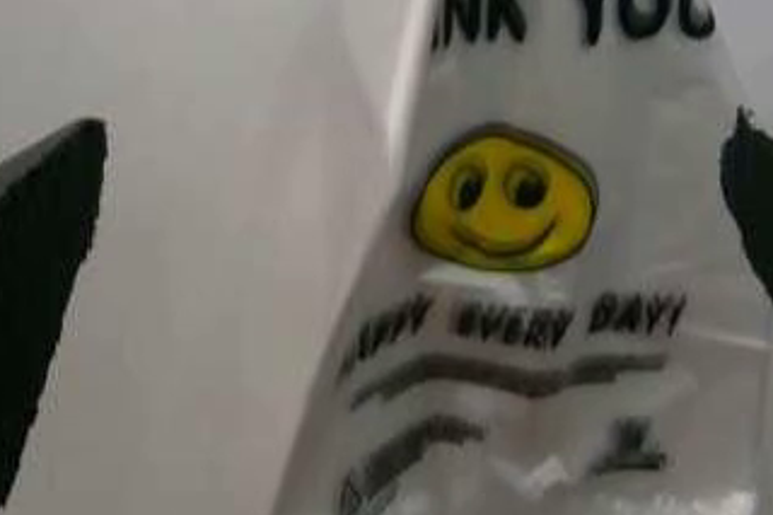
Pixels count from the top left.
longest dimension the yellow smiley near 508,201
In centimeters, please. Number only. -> 9.2
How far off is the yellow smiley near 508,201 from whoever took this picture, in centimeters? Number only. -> 43.8
